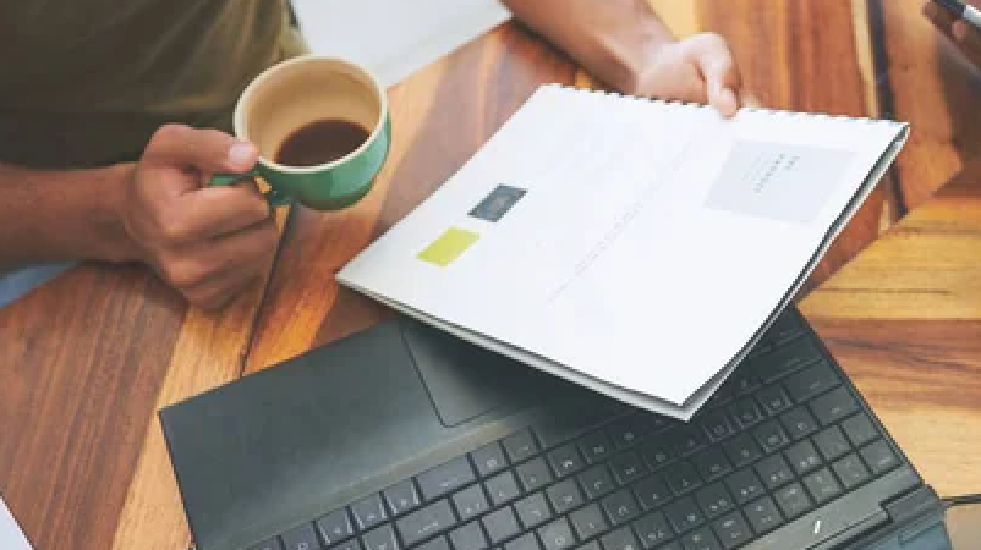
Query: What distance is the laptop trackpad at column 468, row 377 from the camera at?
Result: 0.663 metres.
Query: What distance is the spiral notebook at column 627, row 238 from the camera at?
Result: 0.676 metres.
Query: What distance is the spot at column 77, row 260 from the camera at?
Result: 0.730 metres.
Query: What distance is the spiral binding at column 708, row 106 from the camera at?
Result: 0.730 metres.
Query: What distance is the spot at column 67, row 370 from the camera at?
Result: 0.674 metres.
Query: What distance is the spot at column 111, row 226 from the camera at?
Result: 0.718 metres.
